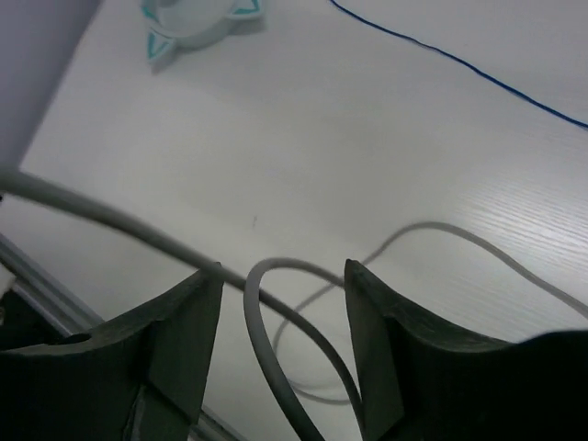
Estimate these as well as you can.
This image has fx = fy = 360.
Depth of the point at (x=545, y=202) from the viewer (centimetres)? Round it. 28 cm
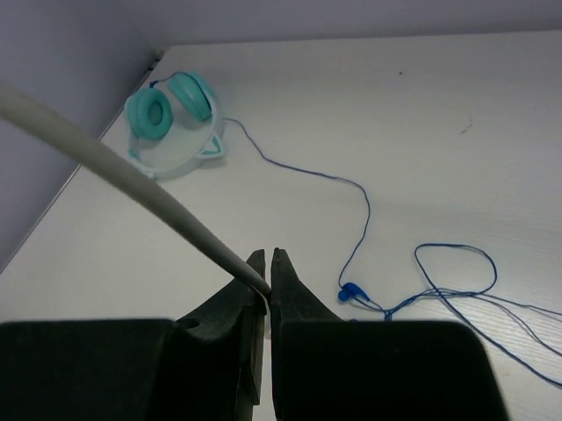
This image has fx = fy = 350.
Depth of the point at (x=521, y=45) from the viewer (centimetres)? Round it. 47 cm
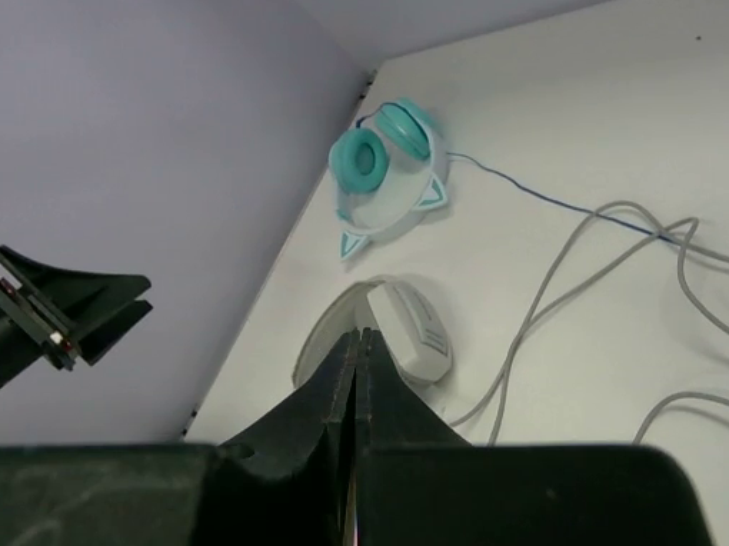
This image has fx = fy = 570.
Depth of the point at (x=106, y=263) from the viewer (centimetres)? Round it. 80 cm
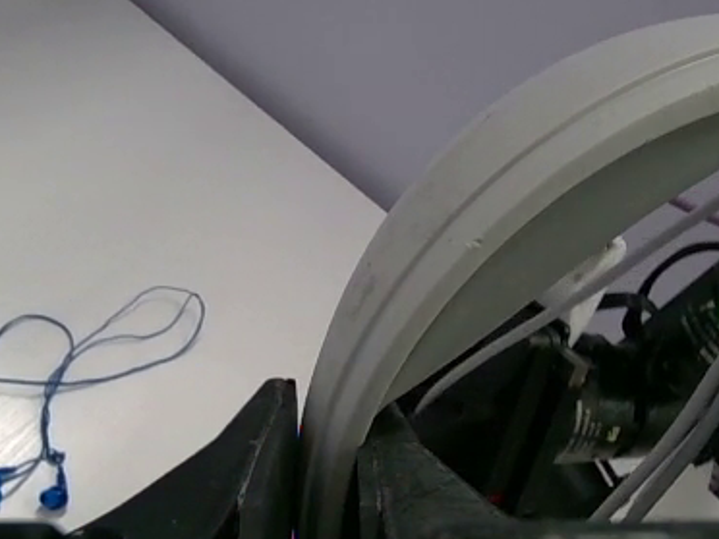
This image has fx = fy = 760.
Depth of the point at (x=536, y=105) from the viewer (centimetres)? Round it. 11 cm
